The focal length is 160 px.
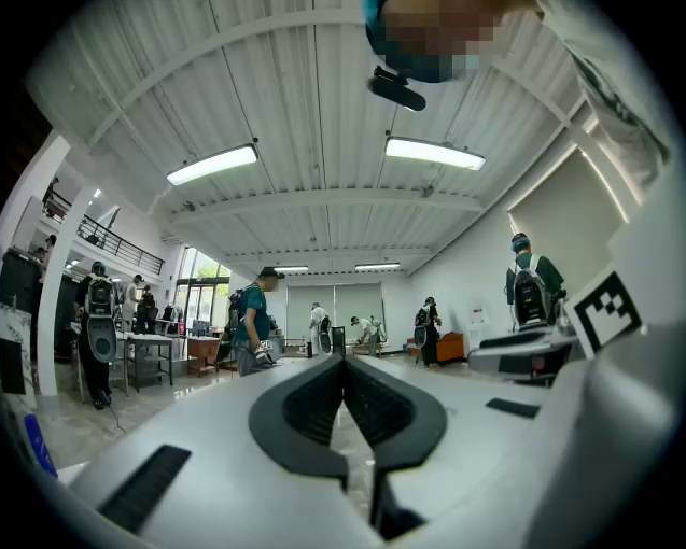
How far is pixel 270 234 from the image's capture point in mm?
3172

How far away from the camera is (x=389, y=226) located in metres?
3.18

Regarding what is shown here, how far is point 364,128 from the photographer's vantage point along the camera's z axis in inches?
53.12

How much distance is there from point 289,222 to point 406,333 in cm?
482.2

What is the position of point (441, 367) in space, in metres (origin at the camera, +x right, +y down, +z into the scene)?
(2.078, 1.976, 2.875)

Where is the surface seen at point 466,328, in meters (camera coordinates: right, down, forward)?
(2.767, 1.218, 3.034)

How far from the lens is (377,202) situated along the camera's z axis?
7.239ft

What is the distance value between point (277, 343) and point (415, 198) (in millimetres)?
5248

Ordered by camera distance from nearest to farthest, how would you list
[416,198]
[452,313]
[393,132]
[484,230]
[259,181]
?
1. [393,132]
2. [259,181]
3. [416,198]
4. [484,230]
5. [452,313]

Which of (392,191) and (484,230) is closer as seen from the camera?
(392,191)

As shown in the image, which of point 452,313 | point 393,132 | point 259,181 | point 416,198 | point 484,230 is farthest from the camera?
point 452,313

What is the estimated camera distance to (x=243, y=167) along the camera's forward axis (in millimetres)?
1628

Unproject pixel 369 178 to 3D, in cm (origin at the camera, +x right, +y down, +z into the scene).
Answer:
(37.1, -132.1, 201.9)

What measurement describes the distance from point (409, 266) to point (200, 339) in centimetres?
593.5

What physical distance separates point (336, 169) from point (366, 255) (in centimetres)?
250.0

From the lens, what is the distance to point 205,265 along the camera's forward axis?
521.5 centimetres

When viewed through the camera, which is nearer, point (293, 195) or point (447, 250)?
point (293, 195)

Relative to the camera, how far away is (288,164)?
171.1 centimetres

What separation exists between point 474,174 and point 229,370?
6.15 metres

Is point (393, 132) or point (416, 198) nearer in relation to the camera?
point (393, 132)

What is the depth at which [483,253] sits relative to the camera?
8.725 ft

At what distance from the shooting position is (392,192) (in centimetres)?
218.1

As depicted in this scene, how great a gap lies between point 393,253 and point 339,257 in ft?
4.60
